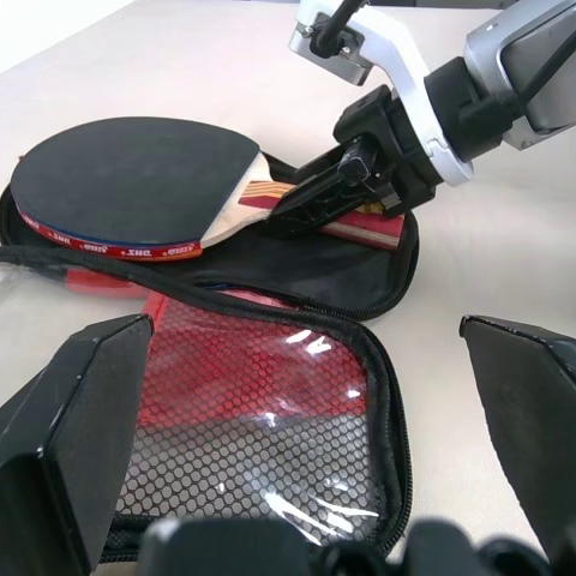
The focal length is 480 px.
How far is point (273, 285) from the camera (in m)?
0.260
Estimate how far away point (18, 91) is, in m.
0.486
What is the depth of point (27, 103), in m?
0.462
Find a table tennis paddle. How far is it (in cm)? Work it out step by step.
Location: (131, 181)
Opposite edges: (11, 189), (288, 189)
Apparent span = 288 − 11 = 277 px
Actual span ≈ 16.5 cm
Depth = focal length × actual span / apparent span = 480 × 16.5 / 277 = 28.6 cm
